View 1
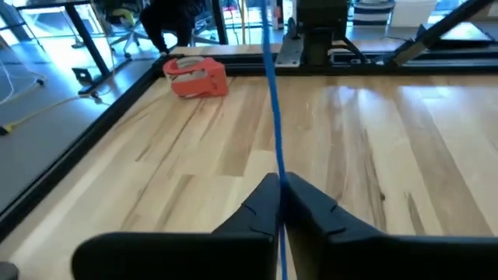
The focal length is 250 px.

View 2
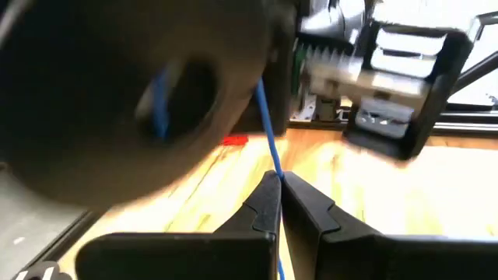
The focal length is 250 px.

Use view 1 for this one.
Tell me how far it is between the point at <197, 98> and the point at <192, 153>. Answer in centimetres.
16
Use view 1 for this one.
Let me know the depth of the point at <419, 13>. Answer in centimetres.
261
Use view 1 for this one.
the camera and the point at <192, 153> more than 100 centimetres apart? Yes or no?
No
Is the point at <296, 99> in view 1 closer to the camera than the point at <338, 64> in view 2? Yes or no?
No
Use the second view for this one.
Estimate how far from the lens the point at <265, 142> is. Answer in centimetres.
54
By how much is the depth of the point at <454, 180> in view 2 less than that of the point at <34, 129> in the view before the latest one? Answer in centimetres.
185
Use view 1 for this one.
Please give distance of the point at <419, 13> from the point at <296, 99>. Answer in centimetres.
300
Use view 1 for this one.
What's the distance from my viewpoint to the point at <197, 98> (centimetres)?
51
